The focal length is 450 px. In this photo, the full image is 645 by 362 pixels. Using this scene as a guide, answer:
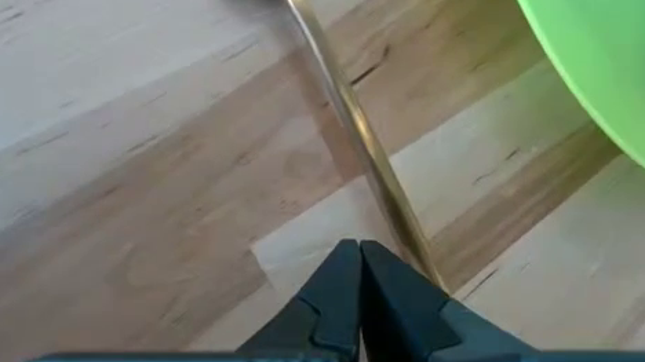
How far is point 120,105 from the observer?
4.00 inches

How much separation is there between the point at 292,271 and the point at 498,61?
93 millimetres

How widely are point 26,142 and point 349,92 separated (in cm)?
7.7

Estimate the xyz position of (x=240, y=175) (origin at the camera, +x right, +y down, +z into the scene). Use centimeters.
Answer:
(-2.0, -0.1, 11.1)

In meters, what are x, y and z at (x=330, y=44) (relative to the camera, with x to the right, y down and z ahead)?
(0.002, -0.037, 0.121)

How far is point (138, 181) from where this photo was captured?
0.336ft

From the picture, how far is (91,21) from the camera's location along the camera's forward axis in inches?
3.95

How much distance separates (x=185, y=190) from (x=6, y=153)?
0.037m

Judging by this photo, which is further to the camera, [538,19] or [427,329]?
[538,19]

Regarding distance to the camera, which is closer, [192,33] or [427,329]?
[427,329]

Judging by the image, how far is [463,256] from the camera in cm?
13.4

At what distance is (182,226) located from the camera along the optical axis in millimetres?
105

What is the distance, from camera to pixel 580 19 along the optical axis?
136 mm

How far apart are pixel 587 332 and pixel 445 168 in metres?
0.081

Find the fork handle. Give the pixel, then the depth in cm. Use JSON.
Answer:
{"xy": [376, 168], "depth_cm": 12.2}

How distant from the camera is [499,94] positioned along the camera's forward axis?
0.465ft

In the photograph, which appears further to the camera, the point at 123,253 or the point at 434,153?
the point at 434,153

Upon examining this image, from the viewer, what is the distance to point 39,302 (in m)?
0.094
